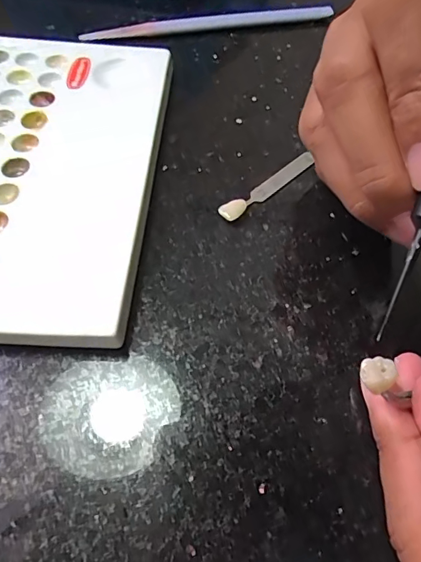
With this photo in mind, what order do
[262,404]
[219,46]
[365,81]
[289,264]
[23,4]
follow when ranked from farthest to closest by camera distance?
1. [23,4]
2. [219,46]
3. [289,264]
4. [262,404]
5. [365,81]

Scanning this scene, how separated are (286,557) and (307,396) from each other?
4.7 cm

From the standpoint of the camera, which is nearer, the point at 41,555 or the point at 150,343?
the point at 41,555

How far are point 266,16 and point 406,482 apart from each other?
0.25 meters

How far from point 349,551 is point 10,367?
0.12m

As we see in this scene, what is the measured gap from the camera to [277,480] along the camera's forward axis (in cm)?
12.9

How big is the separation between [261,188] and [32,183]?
90mm

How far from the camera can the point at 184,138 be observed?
20.8 cm

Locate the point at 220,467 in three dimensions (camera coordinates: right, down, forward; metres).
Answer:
(0.004, 0.057, 0.132)

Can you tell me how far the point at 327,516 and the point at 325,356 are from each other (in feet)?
0.16

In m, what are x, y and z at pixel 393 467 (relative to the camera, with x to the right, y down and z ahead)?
(0.052, 0.053, 0.118)

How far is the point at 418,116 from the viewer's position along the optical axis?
10.2 centimetres

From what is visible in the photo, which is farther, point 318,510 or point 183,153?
point 183,153

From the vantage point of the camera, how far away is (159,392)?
0.476 ft

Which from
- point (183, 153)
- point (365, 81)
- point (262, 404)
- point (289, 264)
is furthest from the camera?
point (183, 153)

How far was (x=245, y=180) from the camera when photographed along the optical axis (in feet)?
0.64

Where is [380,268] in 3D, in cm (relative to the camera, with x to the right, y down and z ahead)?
(6.7, -0.4, 16.6)

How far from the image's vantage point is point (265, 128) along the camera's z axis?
21.1 centimetres

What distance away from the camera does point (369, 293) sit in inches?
6.34

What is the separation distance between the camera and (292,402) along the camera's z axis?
14.1 centimetres

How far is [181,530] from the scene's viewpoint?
0.406ft

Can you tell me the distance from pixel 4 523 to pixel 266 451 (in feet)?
0.25

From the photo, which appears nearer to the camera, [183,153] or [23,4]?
[183,153]
